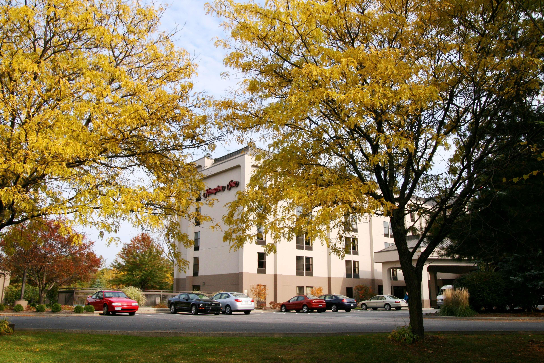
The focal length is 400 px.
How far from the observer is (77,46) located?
31.4ft

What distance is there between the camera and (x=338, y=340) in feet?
34.4

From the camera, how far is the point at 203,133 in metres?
9.94

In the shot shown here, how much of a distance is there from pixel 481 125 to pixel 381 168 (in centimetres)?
250

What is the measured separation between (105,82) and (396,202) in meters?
8.03

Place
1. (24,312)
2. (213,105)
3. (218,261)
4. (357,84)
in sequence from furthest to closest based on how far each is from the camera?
(218,261)
(24,312)
(213,105)
(357,84)

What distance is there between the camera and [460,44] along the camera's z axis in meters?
8.86

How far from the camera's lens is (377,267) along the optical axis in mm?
47938

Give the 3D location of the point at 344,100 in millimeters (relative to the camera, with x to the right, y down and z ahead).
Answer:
(1445, -1603, 7871)

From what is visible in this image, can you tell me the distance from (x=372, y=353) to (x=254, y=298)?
93.5ft

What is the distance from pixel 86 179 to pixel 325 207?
4.66m

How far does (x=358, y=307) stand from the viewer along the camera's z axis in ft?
129

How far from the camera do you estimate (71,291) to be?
3075 cm

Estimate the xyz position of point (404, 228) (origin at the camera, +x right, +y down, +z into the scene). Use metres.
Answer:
(3.49, 1.22, 10.38)

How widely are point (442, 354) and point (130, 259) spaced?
42.1 meters

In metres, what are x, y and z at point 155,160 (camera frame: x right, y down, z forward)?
(-2.76, -0.51, 9.35)

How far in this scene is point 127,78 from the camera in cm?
891

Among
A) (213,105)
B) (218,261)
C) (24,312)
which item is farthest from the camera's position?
(218,261)

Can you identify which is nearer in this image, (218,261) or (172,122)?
(172,122)

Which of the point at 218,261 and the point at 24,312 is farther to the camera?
the point at 218,261

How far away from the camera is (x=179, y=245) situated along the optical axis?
119 feet

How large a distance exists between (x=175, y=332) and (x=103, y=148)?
20.4 feet
